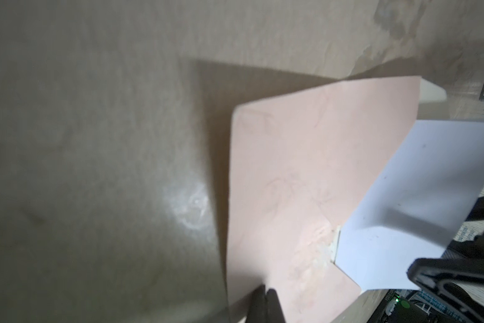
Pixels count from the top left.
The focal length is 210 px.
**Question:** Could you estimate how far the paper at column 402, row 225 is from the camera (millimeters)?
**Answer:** 135 mm

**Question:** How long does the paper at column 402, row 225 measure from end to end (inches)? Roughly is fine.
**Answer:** 5 in

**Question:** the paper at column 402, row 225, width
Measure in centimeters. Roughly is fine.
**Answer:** 6 cm

